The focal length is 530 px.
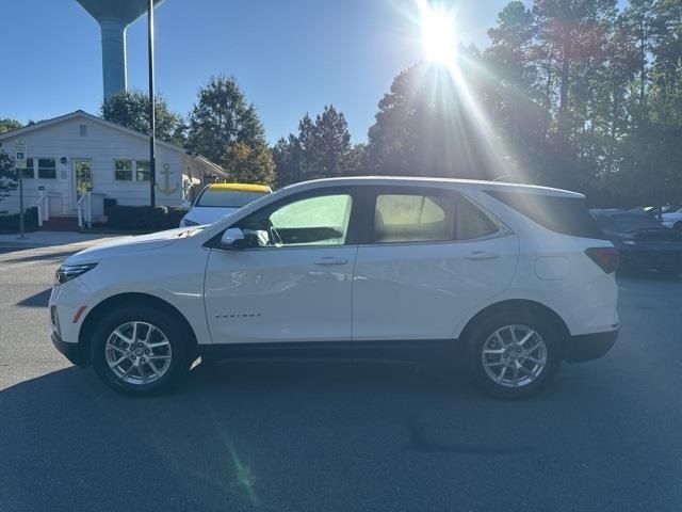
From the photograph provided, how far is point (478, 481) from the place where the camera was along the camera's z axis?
311cm

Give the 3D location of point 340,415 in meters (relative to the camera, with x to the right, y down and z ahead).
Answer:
(0.00, 1.20, 3.98)

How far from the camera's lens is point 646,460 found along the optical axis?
337cm

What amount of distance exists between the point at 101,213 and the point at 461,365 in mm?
21520

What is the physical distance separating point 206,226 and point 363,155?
227 ft

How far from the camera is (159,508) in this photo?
9.27ft

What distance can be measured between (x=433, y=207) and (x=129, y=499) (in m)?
2.92

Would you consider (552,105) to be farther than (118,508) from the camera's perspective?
Yes

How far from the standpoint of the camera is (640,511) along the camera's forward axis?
2.83m

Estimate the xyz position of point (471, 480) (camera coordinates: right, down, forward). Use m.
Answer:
(0.77, 1.33, 3.12)

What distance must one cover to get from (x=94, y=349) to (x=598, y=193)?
21.0 m

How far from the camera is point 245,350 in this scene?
417 cm

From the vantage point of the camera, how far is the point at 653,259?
1083 cm

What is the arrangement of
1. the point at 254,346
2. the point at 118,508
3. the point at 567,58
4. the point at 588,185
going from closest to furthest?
the point at 118,508, the point at 254,346, the point at 588,185, the point at 567,58

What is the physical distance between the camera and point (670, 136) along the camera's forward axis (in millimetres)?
15438

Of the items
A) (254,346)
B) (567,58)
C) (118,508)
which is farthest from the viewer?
(567,58)

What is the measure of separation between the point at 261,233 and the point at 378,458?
2.08 meters

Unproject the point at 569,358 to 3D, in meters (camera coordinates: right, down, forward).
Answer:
(1.88, 0.84, 4.33)

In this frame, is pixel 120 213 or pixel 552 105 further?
pixel 552 105

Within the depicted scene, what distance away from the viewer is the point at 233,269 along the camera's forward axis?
4.06 metres

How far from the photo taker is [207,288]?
4062mm

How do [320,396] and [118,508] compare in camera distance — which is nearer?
[118,508]

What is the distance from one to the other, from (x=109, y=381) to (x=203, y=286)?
1.10 m
